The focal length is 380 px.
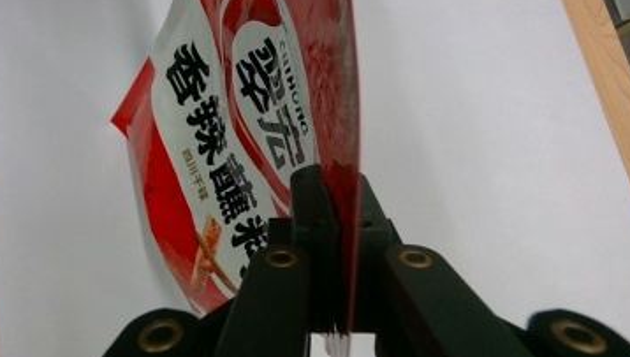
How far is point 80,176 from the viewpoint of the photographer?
23.2cm

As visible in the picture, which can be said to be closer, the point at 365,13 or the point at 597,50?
the point at 365,13

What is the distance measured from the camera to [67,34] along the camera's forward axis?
0.813 feet

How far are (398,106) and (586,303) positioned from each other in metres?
0.218

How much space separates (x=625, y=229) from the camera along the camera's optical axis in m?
0.346

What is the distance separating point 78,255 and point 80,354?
56 mm

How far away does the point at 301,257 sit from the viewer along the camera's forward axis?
0.072m

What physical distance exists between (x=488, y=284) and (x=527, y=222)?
0.209 feet

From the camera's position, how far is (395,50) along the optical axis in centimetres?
32.0

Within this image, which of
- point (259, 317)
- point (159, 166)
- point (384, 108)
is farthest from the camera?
point (384, 108)

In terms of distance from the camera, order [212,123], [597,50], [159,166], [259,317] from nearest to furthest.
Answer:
1. [259,317]
2. [212,123]
3. [159,166]
4. [597,50]

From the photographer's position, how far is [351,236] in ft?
0.260

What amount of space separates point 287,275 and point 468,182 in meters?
0.277

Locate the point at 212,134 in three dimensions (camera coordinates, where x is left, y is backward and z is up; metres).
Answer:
(0.048, -0.174, 0.020)

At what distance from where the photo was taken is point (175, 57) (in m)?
0.178

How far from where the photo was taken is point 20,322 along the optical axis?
0.207 metres

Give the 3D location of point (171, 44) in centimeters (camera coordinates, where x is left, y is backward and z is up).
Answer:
(6.9, -17.8, 6.4)

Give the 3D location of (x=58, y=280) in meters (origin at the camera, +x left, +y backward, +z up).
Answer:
(0.151, -0.217, -0.060)

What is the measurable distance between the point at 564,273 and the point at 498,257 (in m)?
0.061

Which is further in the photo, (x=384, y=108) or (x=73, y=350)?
(x=384, y=108)

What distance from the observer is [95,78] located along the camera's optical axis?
248 millimetres

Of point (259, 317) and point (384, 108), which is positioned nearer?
point (259, 317)

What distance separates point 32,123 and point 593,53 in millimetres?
510
